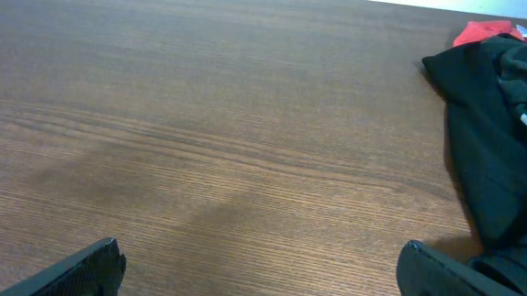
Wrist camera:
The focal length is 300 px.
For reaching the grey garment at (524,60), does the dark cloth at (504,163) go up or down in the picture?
up
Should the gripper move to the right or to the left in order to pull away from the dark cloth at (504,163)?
left
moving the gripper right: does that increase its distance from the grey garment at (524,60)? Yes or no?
no
